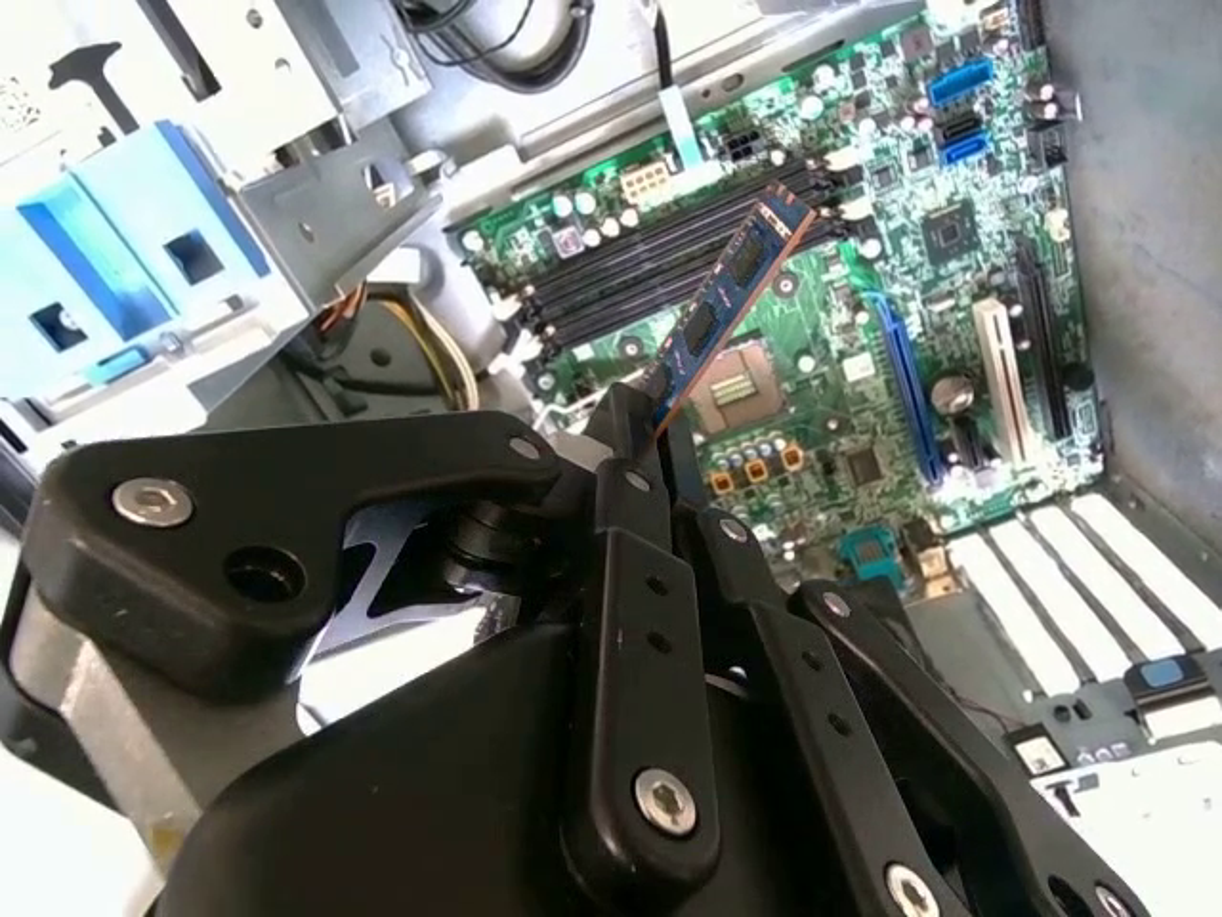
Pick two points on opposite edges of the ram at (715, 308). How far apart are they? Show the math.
Physical span ≈ 4.4 cm
Opposite edges: (651, 395), (797, 198)
Apparent span = √((797 − 651)² + (395 − 198)²) = 245 px
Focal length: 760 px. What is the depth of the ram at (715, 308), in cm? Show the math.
Distance = focal length × physical span / apparent span = 760 × 4.4 / 245 = 13.6 cm
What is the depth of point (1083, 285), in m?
0.337
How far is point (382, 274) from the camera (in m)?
0.308
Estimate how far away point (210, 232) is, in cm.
17.5
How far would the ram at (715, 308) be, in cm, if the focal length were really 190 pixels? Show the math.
Distance = focal length × physical span / apparent span = 190 × 4.4 / 245 = 3.4 cm
